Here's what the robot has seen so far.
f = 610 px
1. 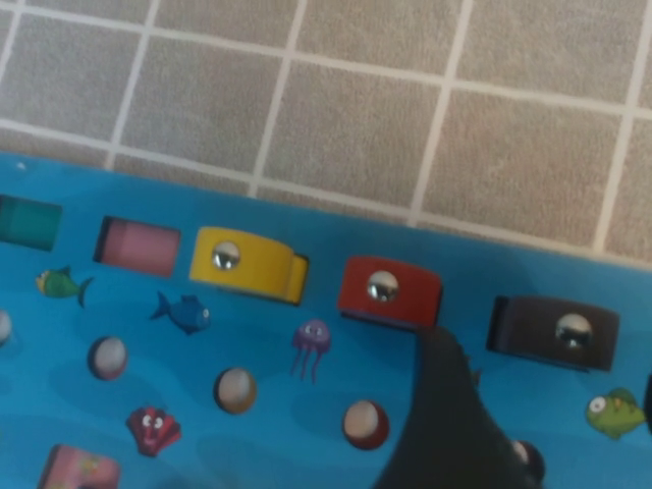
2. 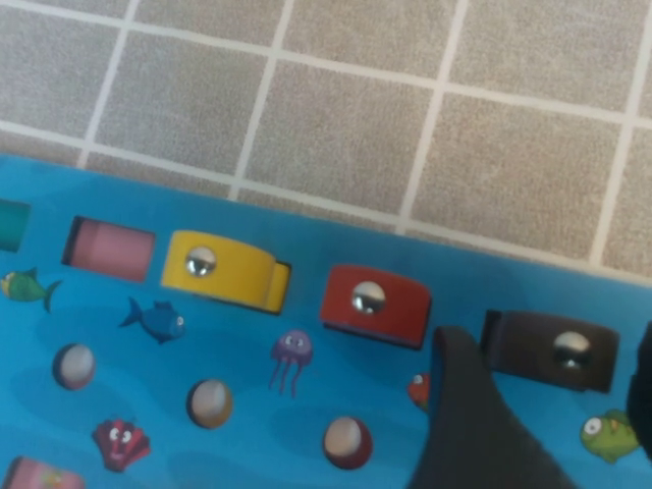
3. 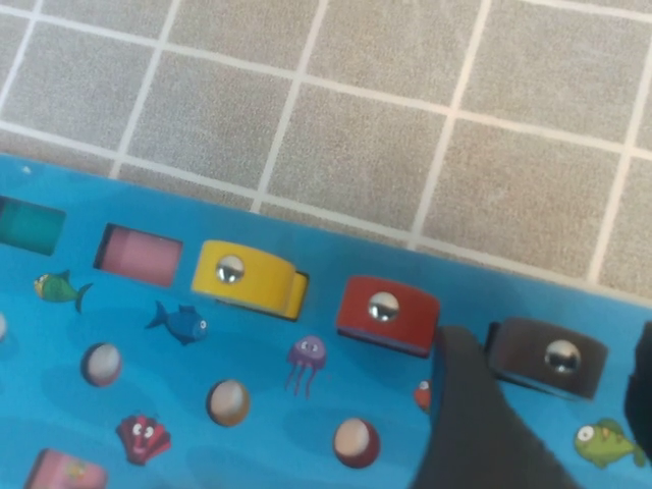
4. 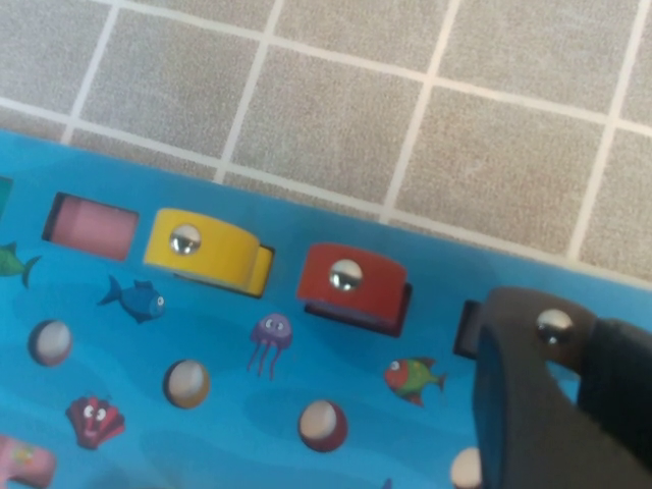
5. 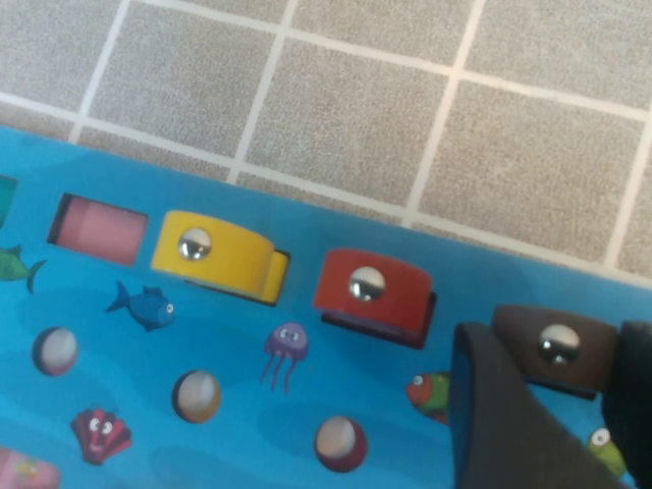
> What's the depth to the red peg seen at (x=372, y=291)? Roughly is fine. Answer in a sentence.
The red peg seen at (x=372, y=291) sits 119 mm from the camera.
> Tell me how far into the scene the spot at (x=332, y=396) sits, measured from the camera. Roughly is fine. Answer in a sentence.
The spot at (x=332, y=396) has a depth from the camera of 144 mm.
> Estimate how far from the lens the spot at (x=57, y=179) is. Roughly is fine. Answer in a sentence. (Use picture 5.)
The depth of the spot at (x=57, y=179) is 165 mm.
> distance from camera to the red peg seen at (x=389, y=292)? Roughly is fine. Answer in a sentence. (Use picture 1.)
Along the camera's viewing axis, the red peg seen at (x=389, y=292) is 136 mm out.
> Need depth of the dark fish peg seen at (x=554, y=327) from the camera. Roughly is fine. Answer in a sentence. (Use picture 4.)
The z-distance from the camera to the dark fish peg seen at (x=554, y=327) is 121 mm.
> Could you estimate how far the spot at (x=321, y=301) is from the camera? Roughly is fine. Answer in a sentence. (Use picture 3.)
Relative to the camera, the spot at (x=321, y=301) sits at a depth of 169 mm.
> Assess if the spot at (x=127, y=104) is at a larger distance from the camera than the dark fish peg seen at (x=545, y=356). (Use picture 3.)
Yes
